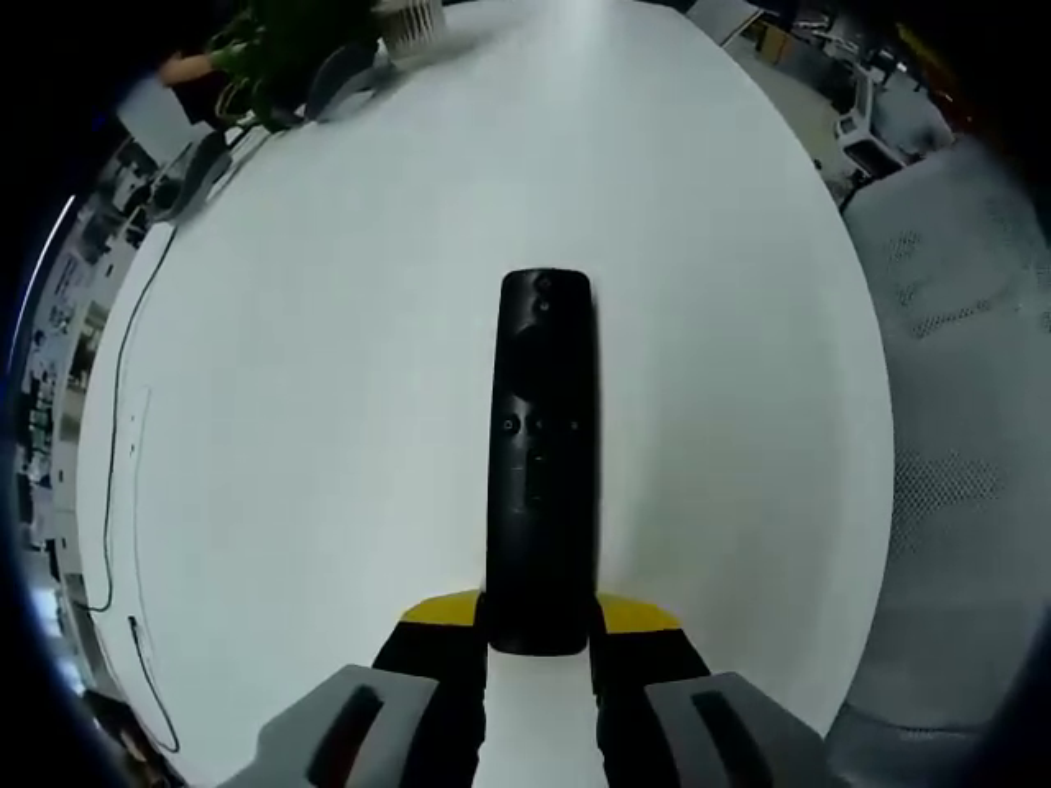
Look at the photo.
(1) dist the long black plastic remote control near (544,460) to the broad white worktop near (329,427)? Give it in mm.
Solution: 105 mm
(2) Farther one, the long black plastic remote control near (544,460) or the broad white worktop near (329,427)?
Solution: The broad white worktop is deeper.
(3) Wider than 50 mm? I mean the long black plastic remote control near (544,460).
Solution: no
